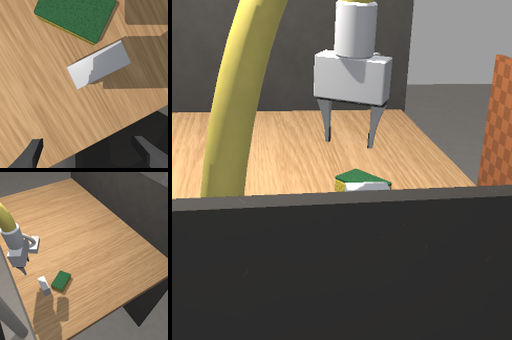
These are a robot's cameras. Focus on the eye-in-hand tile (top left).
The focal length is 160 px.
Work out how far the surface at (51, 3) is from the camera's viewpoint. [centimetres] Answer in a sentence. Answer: The estimated depth of the surface at (51, 3) from the camera is 20.4 centimetres.
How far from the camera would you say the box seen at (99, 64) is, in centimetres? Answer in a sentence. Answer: The depth of the box seen at (99, 64) is 19.5 centimetres.
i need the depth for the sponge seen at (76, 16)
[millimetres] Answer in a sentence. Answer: Along the camera's viewing axis, the sponge seen at (76, 16) is 208 millimetres out.
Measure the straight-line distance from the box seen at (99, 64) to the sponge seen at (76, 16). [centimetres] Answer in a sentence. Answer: A string stretched from the box seen at (99, 64) to the sponge seen at (76, 16) would measure 7.0 centimetres.
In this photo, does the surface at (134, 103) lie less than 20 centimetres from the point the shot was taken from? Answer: No
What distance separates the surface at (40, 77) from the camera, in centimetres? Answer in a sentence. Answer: The camera sees the surface at (40, 77) at a depth of 24.3 centimetres.
